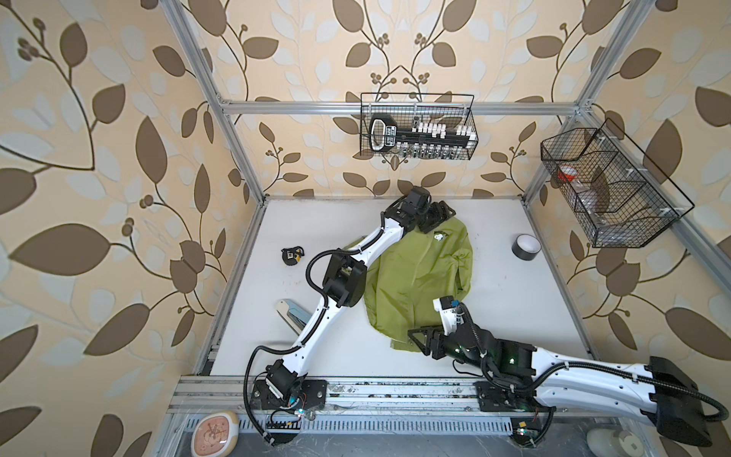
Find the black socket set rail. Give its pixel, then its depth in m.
(418, 139), 0.860 m
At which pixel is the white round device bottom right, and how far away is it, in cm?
(606, 442), 63.8 cm
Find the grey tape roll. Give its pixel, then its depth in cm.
(525, 247), 105.9 cm
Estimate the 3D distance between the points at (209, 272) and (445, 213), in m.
0.789
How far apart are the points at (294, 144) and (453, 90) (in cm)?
59.4
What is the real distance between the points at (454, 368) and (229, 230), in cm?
87.0
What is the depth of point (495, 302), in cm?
91.3
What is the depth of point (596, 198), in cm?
80.8
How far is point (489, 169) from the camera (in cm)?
114.3
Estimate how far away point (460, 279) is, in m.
0.897
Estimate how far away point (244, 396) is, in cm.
74.3
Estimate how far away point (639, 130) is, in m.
0.746
